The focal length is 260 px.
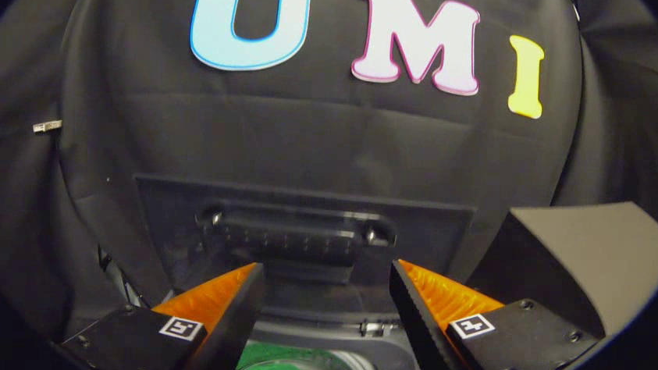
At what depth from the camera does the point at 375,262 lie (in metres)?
0.272

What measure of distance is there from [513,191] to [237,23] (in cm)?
101.8

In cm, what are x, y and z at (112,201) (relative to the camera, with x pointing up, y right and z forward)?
(-8.5, -71.4, 62.0)

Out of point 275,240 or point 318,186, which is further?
point 318,186

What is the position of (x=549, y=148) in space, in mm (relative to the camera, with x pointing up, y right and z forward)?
(126, 799, 657)

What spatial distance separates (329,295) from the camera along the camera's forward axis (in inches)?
11.73

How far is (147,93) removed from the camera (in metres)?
0.494

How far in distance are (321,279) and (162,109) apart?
58.2cm

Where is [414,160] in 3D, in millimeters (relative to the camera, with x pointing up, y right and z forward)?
(72, 226, 650)

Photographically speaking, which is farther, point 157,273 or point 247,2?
point 157,273

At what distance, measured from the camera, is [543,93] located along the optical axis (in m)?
0.578

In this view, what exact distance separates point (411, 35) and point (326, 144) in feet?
1.275

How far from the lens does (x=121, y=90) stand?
1.563ft

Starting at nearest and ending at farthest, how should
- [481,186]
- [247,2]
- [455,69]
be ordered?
[247,2] < [455,69] < [481,186]

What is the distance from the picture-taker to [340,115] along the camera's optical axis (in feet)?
1.907

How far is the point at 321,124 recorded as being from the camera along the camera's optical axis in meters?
0.586

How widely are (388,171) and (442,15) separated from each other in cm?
52.0

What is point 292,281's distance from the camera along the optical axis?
288mm

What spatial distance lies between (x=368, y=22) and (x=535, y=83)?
0.600 metres

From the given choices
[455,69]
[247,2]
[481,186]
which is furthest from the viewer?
[481,186]

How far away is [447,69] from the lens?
0.551m

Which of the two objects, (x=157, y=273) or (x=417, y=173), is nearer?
(x=417, y=173)

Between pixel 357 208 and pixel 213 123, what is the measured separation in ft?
1.551
